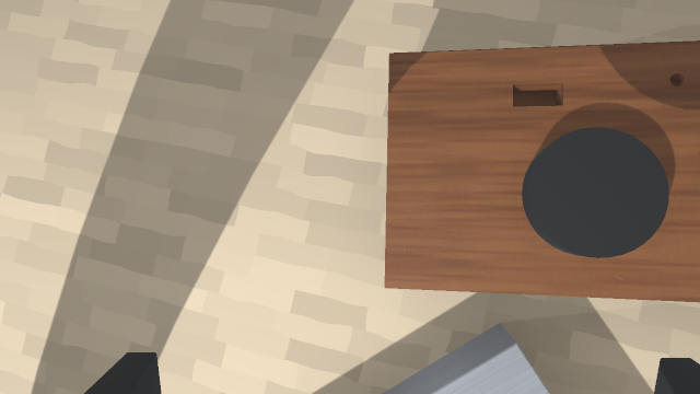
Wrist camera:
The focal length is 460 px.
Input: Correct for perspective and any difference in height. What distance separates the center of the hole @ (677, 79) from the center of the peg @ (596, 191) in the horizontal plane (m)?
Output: 0.051
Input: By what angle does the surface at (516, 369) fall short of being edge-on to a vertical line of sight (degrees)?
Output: 90
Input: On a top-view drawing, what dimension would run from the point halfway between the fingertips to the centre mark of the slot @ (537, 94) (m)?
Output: 0.096
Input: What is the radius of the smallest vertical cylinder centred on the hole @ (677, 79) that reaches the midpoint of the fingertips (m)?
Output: 0.127
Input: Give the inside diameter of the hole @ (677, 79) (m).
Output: 0.005
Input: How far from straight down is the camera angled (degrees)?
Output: 11
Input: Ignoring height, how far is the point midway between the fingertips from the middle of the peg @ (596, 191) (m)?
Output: 0.077
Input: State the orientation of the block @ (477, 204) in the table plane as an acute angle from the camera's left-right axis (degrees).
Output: 2
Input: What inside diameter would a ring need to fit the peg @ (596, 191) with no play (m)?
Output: 0.044
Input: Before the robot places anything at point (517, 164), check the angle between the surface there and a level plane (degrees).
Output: 0
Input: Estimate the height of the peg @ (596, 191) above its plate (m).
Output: 0.011
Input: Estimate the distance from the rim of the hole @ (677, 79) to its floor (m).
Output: 0.007
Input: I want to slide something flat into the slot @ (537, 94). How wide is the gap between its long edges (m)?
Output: 0.009
